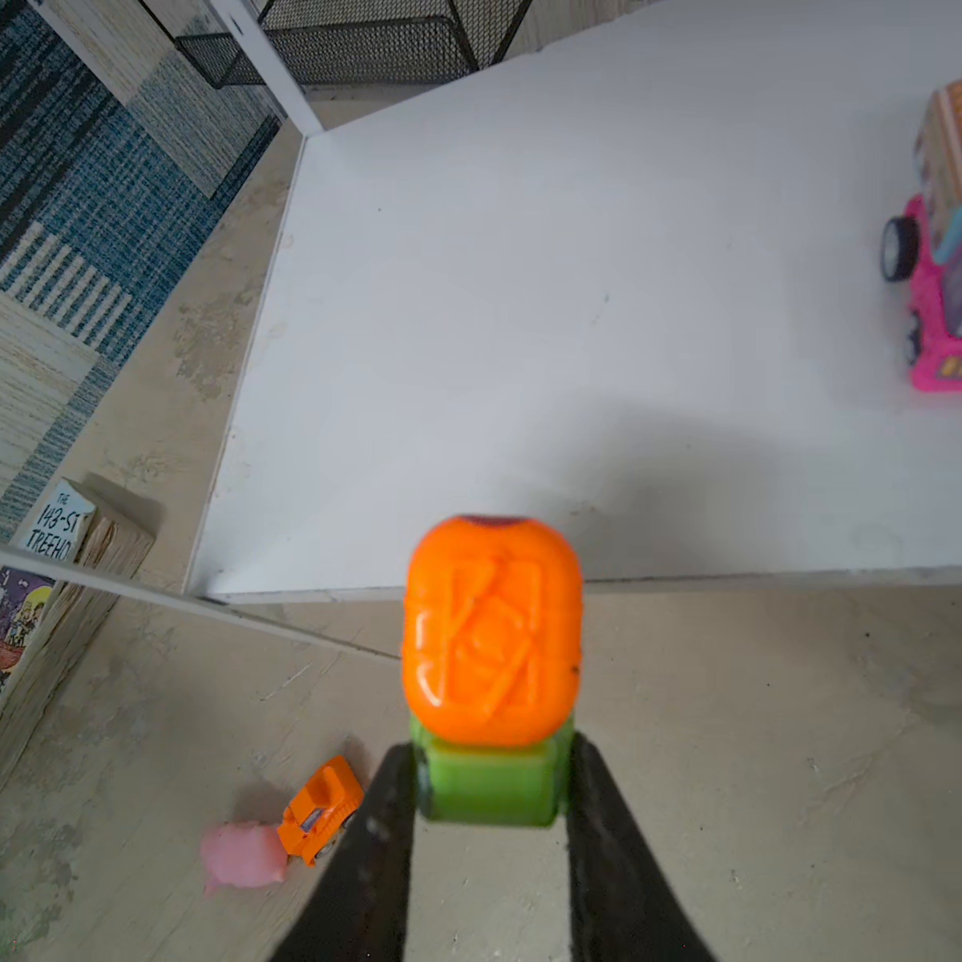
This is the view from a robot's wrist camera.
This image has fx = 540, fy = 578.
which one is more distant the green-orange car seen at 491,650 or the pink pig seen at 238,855 pink pig
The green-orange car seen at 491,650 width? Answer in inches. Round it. 1
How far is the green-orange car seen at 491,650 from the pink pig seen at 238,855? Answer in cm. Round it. 29
